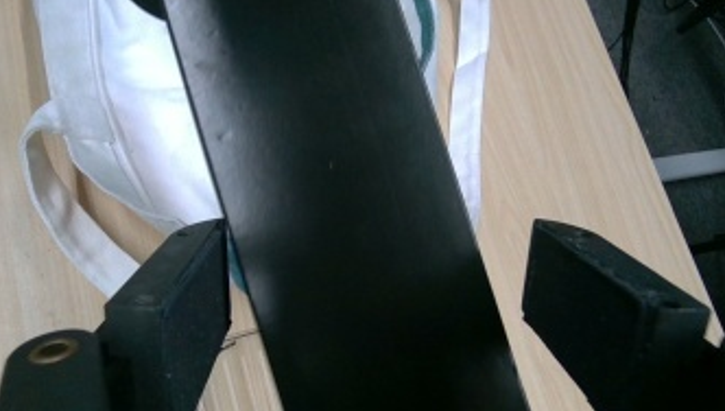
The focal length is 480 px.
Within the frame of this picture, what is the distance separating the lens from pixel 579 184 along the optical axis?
400 mm

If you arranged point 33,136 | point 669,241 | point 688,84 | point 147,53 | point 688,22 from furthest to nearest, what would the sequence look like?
point 688,84, point 688,22, point 669,241, point 147,53, point 33,136

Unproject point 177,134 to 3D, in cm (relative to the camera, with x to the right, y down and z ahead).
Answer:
(-10.6, -4.1, 26.8)

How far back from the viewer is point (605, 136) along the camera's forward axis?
42.7cm

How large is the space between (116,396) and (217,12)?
6.7cm

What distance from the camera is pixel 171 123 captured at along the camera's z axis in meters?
0.27

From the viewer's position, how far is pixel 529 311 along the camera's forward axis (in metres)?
0.12

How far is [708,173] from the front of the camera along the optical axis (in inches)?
56.03

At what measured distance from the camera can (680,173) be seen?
138.0 cm

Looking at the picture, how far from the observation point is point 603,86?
44.5 cm

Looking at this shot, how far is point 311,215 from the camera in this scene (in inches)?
3.15

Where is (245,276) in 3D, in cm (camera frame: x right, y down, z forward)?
(-2.0, 1.2, 7.8)

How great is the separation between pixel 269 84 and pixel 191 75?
0.043 feet

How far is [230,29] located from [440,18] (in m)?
0.36

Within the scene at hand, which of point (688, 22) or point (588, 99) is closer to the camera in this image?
point (588, 99)

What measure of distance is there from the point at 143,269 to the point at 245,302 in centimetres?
19.9

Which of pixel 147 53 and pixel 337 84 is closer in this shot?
pixel 337 84
